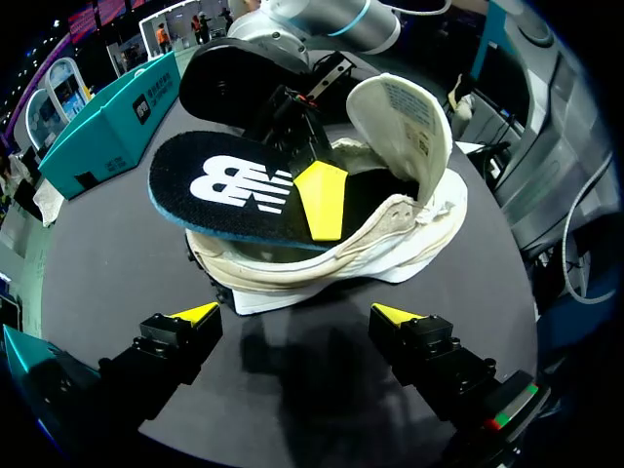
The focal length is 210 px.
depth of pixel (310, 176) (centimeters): 10.5
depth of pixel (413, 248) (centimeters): 14.6
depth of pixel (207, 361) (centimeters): 15.2
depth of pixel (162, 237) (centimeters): 20.9
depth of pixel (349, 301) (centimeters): 18.2
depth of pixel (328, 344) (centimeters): 16.4
